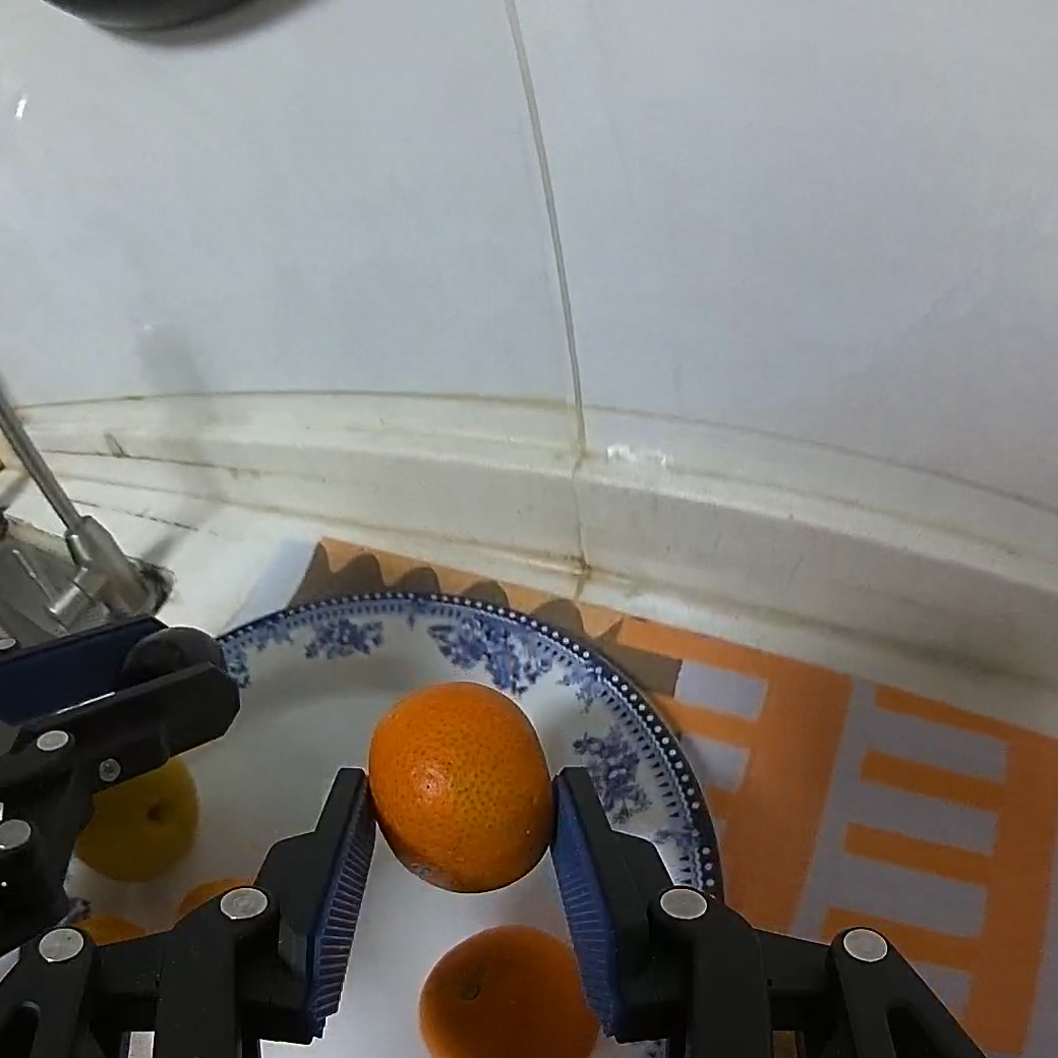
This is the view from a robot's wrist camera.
Query: Were the large fruit seen at (454, 763) swapped with the small yellow fruit seen at (143, 823), would the large fruit seen at (454, 763) move toward the left side of the frame?
Result: yes
Query: A vertical partition drawn in the image halfway between the large fruit seen at (454, 763) and the small yellow fruit seen at (143, 823) splits the picture in two. Which part holds the large fruit seen at (454, 763): right or left?
Result: right
